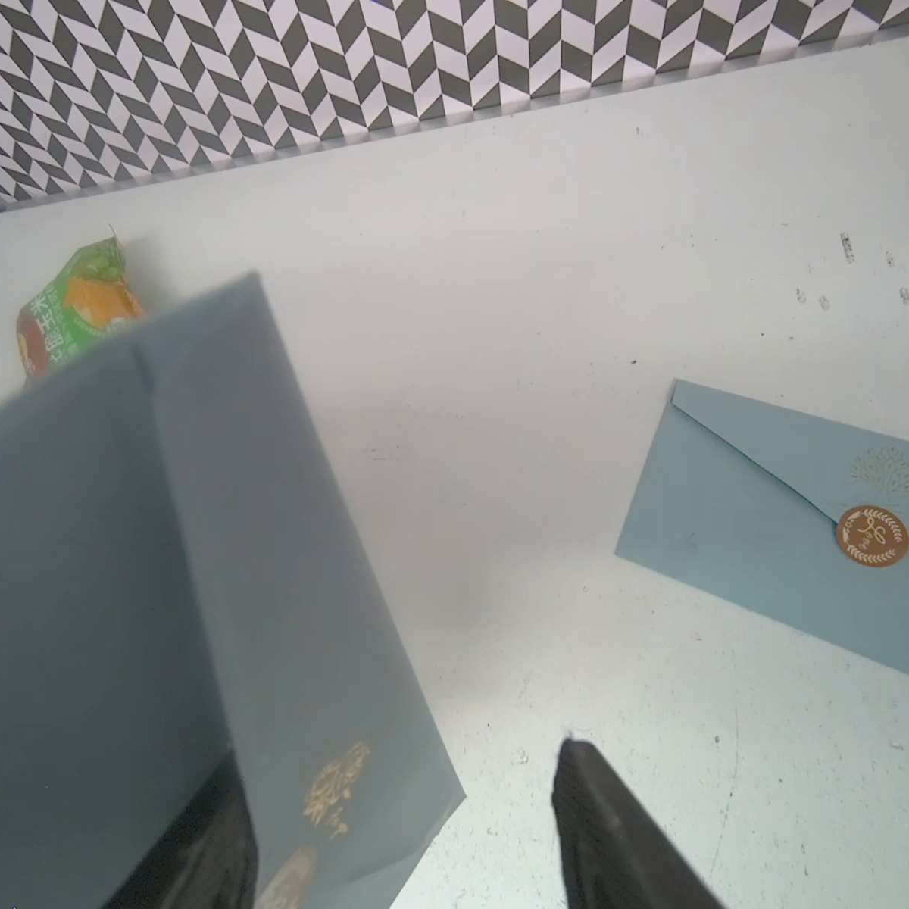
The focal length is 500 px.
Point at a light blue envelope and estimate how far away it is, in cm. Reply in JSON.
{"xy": [754, 475], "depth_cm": 28.0}
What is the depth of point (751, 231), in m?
0.330
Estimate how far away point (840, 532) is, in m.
0.259
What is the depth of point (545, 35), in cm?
37.8
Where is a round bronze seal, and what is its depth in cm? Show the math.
Position in the image: (870, 528)
Edges: (856, 561), (890, 513)
Apparent size = sqrt((890 - 856)**2 + (561 - 513)**2) = 59 px
Real size ~ 2.9 cm
Depth = focal length * real size / apparent size = 500 * 2.9 / 59 = 24.6 cm
